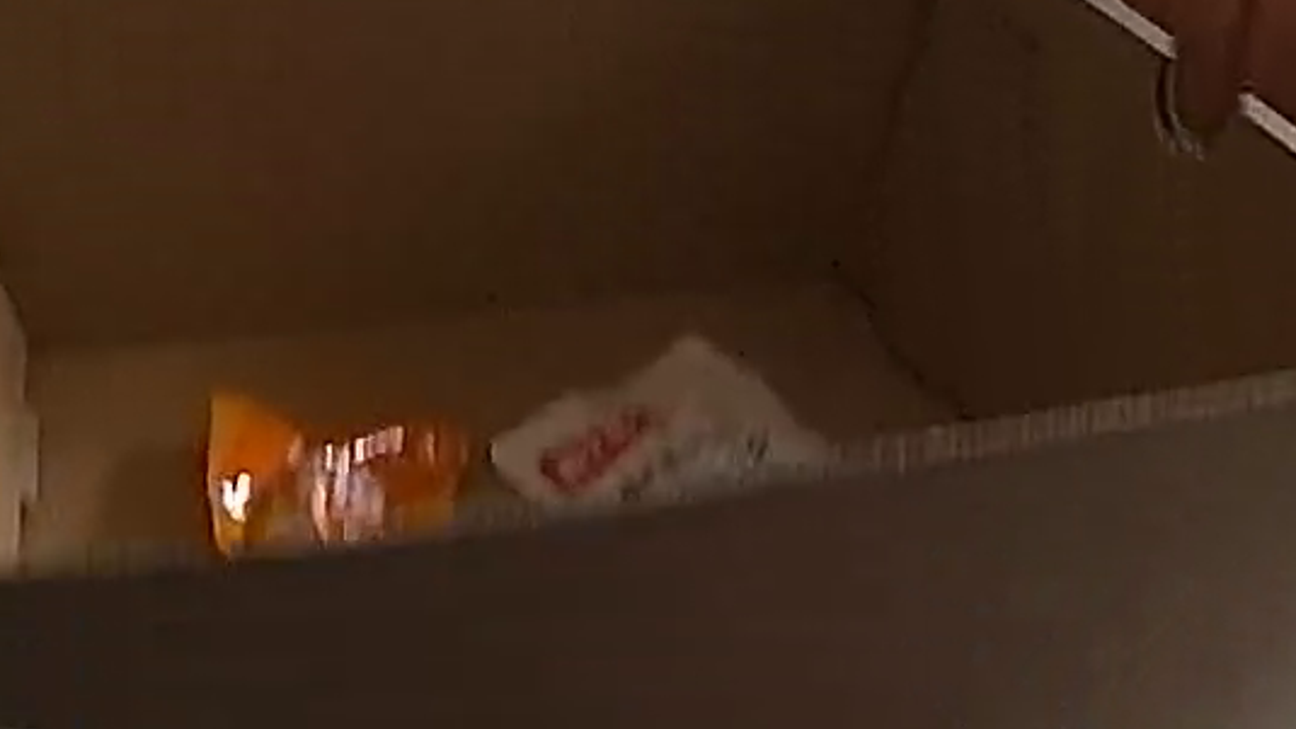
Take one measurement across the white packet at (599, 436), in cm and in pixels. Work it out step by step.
Actual span ≈ 7.9 cm
Endpoints: (490, 462), (777, 394)
Apparent span = √((777 - 490)² + (462 - 394)²) = 295 px
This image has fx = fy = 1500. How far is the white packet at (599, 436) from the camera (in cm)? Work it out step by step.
Distance from the camera = focal length · actual span / apparent span = 1500 · 7.9 / 295 = 40.2 cm
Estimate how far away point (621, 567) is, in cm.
19.1
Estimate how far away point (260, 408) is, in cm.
39.8
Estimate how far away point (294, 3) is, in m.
0.375
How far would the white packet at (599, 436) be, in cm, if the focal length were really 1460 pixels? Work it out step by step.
Distance from the camera = focal length · actual span / apparent span = 1460 · 7.9 / 295 = 39.1 cm
